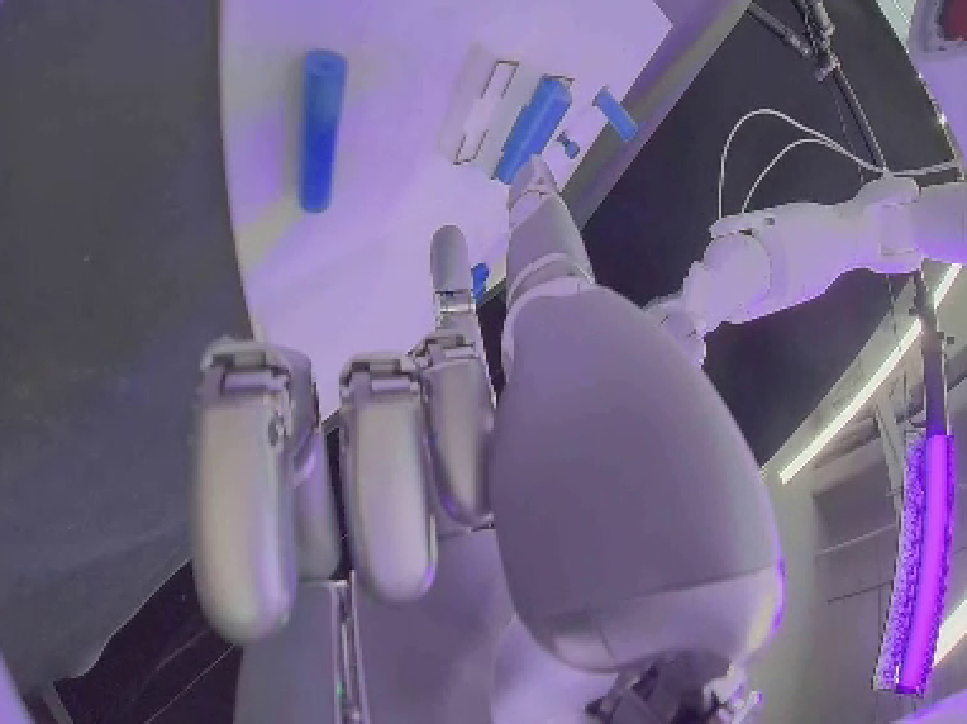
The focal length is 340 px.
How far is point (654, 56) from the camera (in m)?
0.321
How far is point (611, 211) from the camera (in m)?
0.800
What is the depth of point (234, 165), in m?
0.084
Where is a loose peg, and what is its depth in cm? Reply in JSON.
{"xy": [317, 127], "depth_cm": 9.1}
